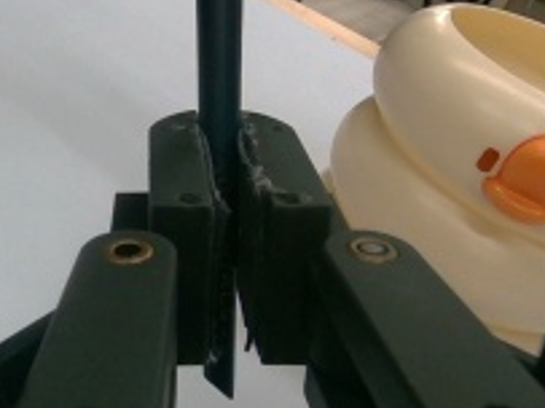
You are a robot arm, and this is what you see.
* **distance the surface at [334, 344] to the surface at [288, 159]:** 28 mm
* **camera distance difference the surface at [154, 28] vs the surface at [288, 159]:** 252 mm
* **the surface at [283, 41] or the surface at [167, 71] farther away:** The surface at [283, 41]
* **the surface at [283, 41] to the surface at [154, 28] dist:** 91 mm
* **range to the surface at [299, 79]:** 353 mm
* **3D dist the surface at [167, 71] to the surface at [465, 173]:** 193 mm
